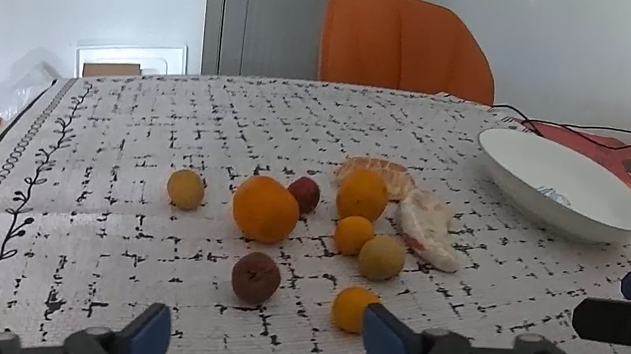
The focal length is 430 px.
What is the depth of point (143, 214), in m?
0.277
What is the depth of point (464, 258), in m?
0.280
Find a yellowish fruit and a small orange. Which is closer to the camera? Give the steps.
Yellowish fruit: pixel (352, 301), depth: about 20.5 cm
Small orange: pixel (364, 192), depth: about 28.2 cm
Comparison: 20.5 < 28.2
Closer: yellowish fruit
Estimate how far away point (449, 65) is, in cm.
92.0
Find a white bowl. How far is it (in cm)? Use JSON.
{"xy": [560, 187], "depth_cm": 40.0}
